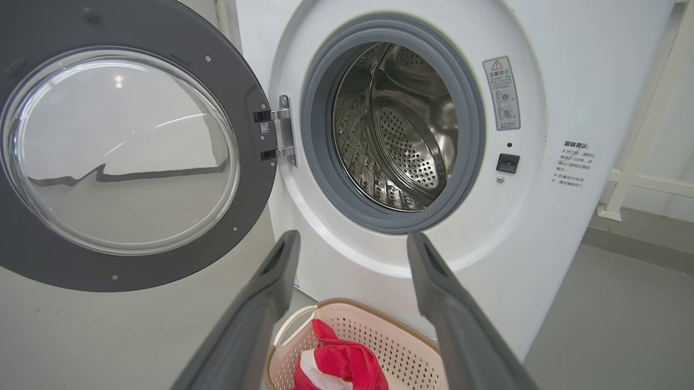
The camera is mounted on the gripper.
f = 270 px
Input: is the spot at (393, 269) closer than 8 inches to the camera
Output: no
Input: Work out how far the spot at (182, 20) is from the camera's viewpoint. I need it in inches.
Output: 15.8
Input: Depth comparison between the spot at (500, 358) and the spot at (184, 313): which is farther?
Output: spot at (184, 313)
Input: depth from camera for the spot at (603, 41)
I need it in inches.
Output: 9.6
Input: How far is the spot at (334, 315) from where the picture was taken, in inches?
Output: 22.4
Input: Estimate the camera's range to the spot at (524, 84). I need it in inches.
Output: 12.0
